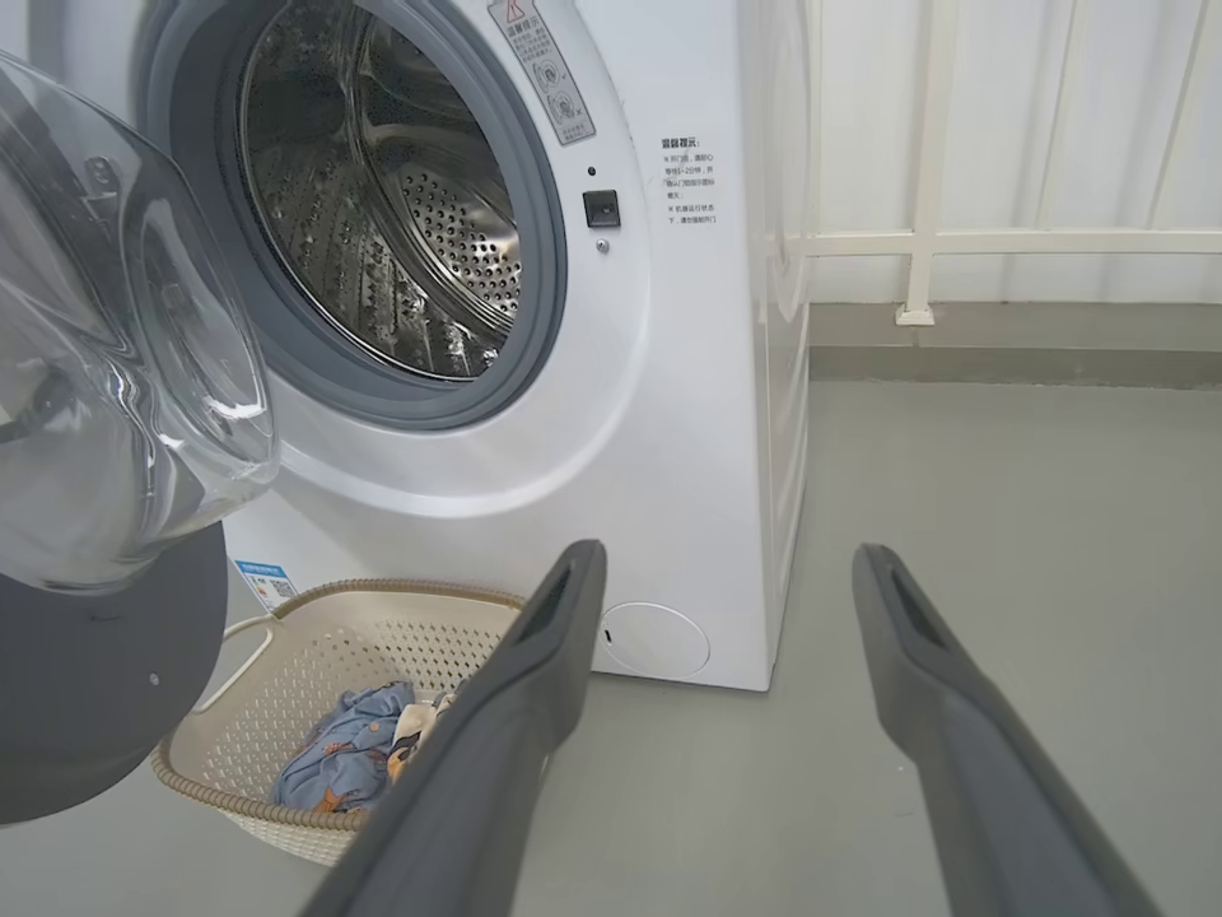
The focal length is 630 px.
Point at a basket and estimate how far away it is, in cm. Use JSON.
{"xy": [365, 637], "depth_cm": 62.1}
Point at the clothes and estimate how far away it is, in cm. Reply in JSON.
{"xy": [336, 771], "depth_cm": 50.1}
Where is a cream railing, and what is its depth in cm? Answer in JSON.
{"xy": [1169, 241], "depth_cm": 100.2}
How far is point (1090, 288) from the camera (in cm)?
115.9
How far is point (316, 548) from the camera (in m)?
0.61
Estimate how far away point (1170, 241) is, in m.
1.00
